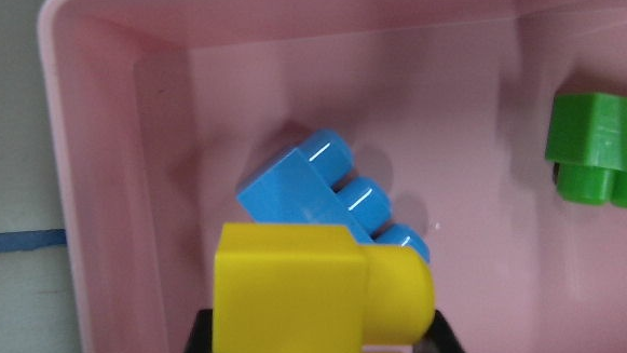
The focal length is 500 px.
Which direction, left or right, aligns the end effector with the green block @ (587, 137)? right
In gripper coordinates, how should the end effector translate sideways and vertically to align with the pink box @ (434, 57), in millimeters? 70 millimeters to the right; 95 millimeters up
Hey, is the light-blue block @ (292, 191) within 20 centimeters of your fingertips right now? yes
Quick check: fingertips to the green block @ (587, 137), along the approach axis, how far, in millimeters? 109 millimeters
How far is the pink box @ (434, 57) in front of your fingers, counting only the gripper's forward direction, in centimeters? 13 centimeters
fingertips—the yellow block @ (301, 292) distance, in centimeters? 5 centimeters
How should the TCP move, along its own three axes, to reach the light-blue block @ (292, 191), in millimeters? 9 millimeters to the left; 28 millimeters up; 86 millimeters forward
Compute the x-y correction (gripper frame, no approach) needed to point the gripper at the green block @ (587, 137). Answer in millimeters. 145 millimeters to the right; 53 millimeters up
